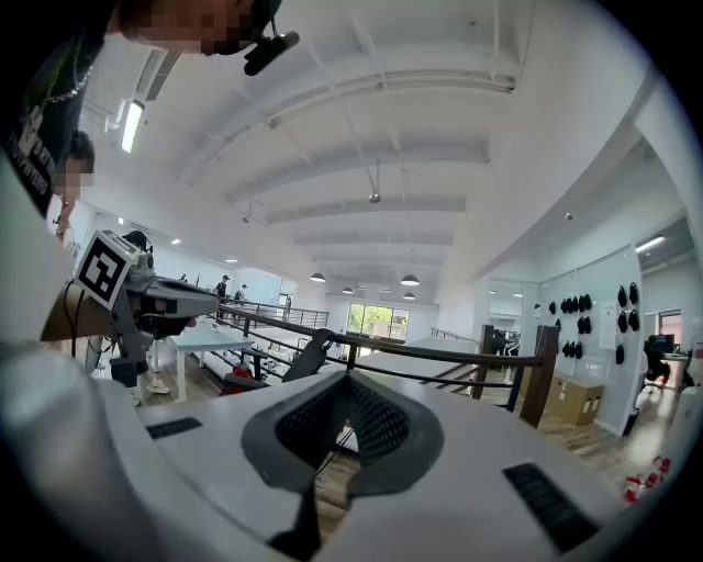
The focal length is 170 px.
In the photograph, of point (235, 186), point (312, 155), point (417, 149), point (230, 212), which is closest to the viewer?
point (417, 149)

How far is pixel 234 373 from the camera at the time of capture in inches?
41.86

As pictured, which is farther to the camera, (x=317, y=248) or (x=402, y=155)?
(x=317, y=248)

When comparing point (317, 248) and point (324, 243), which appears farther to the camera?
point (317, 248)

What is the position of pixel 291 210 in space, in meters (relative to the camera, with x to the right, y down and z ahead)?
(-1.668, -2.165, 4.271)

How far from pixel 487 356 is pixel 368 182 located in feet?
10.969

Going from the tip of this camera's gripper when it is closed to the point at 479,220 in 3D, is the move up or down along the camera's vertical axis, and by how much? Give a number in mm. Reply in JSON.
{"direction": "up", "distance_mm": 1197}

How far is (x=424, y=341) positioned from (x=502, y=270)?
262.5cm

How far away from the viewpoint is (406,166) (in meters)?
2.147

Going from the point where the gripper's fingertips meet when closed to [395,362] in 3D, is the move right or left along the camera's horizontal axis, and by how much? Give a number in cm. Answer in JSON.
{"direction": "right", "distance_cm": 73.2}

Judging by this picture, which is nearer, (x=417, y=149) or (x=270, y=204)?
(x=417, y=149)

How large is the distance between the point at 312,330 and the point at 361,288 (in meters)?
4.865

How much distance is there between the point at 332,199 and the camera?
3665 mm

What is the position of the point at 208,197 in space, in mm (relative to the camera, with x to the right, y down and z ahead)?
(-3712, -2347, 3202)

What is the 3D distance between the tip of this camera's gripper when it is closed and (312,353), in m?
1.246

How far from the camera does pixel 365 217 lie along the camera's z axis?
4.176 meters

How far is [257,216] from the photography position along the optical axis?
458.4 cm

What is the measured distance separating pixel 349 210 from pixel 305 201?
3.756ft

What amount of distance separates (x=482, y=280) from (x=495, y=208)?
1928 millimetres

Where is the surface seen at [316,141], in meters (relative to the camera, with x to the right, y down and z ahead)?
(-0.531, -2.278, 2.064)

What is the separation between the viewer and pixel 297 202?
3.909 m

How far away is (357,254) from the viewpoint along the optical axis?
19.714 ft

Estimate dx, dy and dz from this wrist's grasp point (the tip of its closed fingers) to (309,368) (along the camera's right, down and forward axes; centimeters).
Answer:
(-28.8, 52.2, 98.1)

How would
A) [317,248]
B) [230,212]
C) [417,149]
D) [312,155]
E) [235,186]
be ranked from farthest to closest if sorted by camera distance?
[317,248] → [230,212] → [235,186] → [312,155] → [417,149]

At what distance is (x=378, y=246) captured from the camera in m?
5.426

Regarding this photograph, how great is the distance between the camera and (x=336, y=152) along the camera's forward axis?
2.262 meters

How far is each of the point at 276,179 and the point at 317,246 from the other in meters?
2.960
